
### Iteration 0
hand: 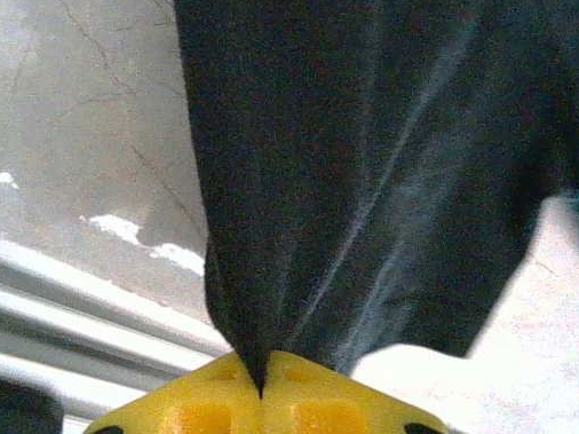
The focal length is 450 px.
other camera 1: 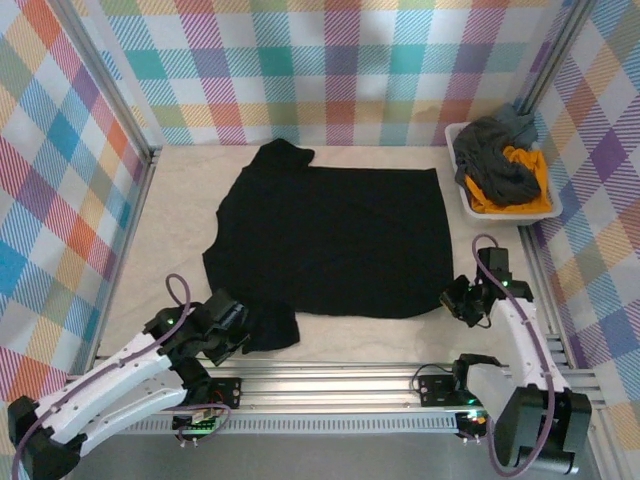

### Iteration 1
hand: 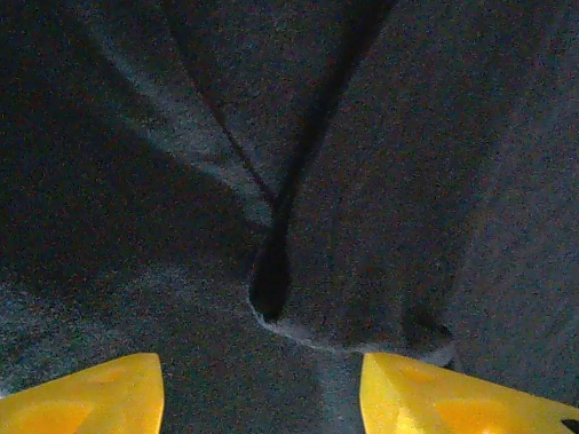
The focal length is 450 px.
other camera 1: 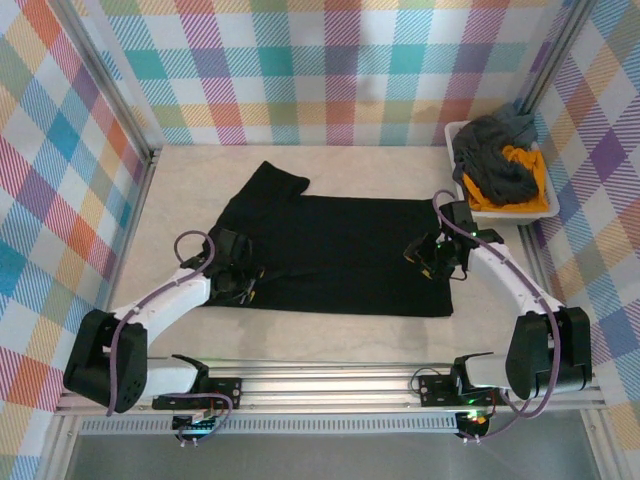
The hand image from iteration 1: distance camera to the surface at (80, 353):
0.112 metres
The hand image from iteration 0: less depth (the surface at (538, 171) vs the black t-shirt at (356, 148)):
the black t-shirt at (356, 148)
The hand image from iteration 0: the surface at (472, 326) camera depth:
0.204 metres
